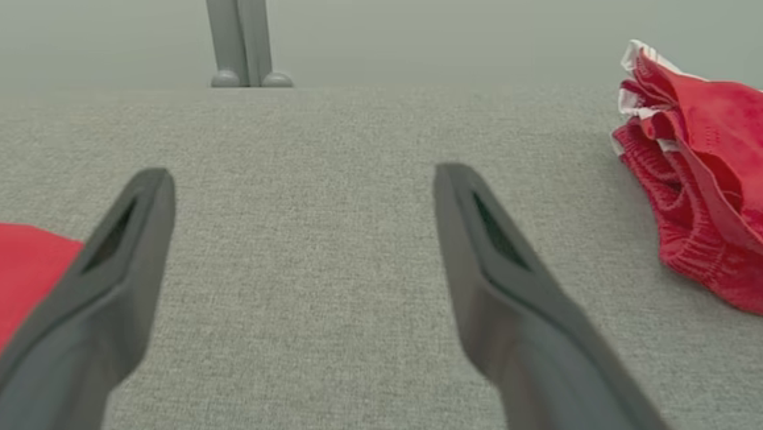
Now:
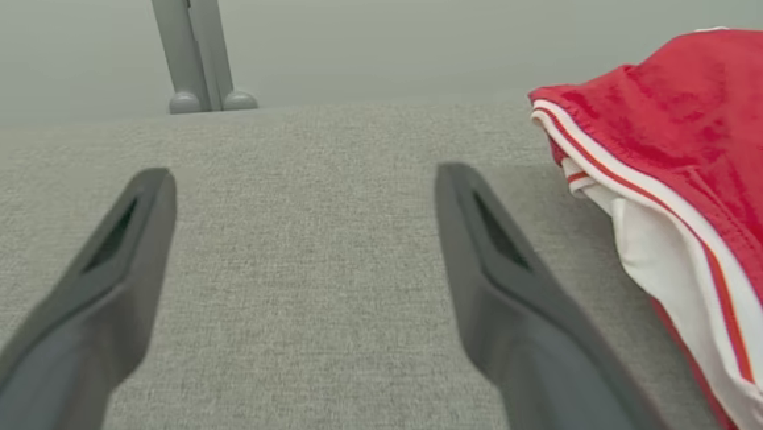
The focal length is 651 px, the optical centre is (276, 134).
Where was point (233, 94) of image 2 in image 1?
[271, 74]
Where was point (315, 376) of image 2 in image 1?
[345, 296]
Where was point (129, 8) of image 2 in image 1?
out of view
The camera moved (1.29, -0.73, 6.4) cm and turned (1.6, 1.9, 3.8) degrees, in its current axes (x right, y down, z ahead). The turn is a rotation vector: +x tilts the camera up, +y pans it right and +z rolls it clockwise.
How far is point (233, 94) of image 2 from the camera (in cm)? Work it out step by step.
Match in image 1: (271, 74)
Lens distortion: small
Without the rotation = (271, 74) rotated by (-1.6, -1.9, -3.8) degrees = (246, 93)
Disparity in x = 246 − 233 = 13 px
Pixels from centre = 246 − 276 = -30 px
Depth = (focal length × move right − pixels from centre × move ahead) / disparity = (651 × 1.29 − (-30) × 6.4) / 13 = (839.79 − (-192)) / 13 = 1031.79 / 13 = 79.4 cm
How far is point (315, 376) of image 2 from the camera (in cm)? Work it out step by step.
Match in image 1: (345, 296)
Lens distortion: small
Without the rotation = (345, 296) rotated by (-1.6, -1.9, -3.8) degrees = (335, 311)
Disparity in y = 311 − 376 = -65 px
Pixels from centre = 311 − 134 = 177 px
Depth = (focal length × move down − pixels from centre × move ahead) / disparity = (651 × (-0.73) − 177 × 6.4) / (-65) = (-475.23 − 1132.8) / (-65) = -1608.03 / (-65) = 24.7 cm
